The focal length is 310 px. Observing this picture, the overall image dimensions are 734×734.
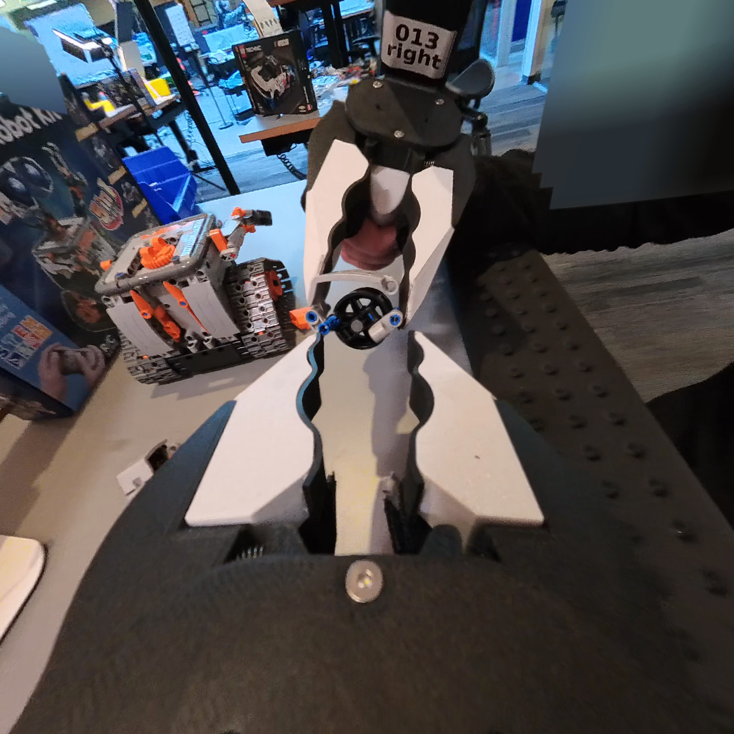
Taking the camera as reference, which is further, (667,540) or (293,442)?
(667,540)

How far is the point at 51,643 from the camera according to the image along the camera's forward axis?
0.196 metres

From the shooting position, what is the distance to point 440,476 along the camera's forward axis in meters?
0.070

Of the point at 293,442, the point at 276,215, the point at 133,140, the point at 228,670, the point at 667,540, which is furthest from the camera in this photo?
the point at 133,140

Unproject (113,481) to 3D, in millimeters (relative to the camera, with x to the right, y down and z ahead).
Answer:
(-217, 98, 263)

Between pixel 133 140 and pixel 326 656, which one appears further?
pixel 133 140

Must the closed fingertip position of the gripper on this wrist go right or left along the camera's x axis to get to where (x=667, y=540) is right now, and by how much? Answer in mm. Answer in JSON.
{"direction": "right", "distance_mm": 150}

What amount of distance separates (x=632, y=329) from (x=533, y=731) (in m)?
1.494

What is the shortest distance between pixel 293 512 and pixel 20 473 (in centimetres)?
38.3

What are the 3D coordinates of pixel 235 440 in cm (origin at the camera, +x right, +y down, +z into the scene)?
(-3.4, 1.9, 7.9)

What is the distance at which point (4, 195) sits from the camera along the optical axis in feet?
0.916

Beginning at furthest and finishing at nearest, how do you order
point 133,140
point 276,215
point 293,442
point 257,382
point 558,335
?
1. point 133,140
2. point 276,215
3. point 558,335
4. point 257,382
5. point 293,442

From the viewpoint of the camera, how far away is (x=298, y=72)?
4.355ft

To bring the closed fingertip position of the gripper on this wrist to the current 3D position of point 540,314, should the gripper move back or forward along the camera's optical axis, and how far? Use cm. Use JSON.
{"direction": "forward", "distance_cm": 11.1}

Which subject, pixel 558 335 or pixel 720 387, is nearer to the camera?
pixel 558 335

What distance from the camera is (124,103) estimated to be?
7.510 feet

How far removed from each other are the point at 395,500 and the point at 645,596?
0.168 meters

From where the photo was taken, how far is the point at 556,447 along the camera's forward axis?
7.59 inches

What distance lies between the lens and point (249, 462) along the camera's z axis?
7.3 centimetres

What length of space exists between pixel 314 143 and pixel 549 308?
0.221m

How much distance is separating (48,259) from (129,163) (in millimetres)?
420

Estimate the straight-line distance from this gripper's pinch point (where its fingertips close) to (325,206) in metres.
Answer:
0.076

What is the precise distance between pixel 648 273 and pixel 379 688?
70.97 inches

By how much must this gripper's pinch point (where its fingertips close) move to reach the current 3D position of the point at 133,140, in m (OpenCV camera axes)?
(-1.751, -1.684, 2.159)

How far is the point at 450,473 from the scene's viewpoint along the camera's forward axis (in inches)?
2.79

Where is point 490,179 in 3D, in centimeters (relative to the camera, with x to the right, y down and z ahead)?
(11.7, -17.9, 29.3)

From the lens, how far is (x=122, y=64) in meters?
2.253
